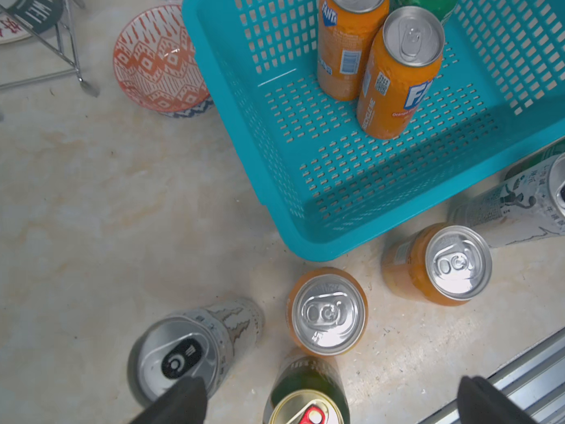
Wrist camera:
sideways move needed to align with the orange Fanta can located at (405, 58), in cm? Number only. Count left as positive.

-6.9

fingers to the gold-top can located at (307, 412) how far
Report lengths in cm. Number only.

10.9

What is the distance that the fingertips are from the turquoise basket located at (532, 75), in cm? Number only.

38.2

Quick check: fingertips to the orange Fanta can located at (405, 58), along the approach axis, how far, in cm? Number only.

20.4

